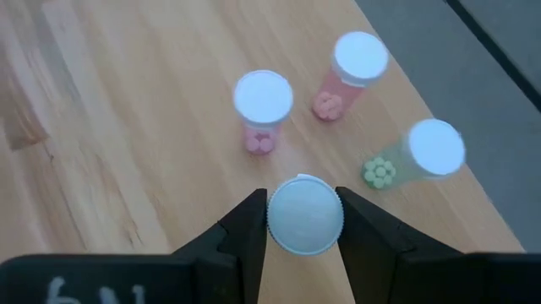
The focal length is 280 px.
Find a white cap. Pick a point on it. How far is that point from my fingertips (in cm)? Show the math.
Where the fingertips would meet: at (301, 200), depth ≈ 10.9 cm
White cap: at (305, 211), depth ≈ 8.9 cm
Forward = object depth − fingertip depth = 8.9 − 10.9 = -2.0 cm
Right of the fingertips ≈ 0.0 cm
Down from the fingertips ≈ 0.0 cm
Total distance = √(forward² + right² + down²) = √((-2.0)² + 0.0² + 0.0²) = 2.0 cm
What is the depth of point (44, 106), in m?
0.323
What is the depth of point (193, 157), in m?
0.174
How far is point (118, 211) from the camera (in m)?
0.298
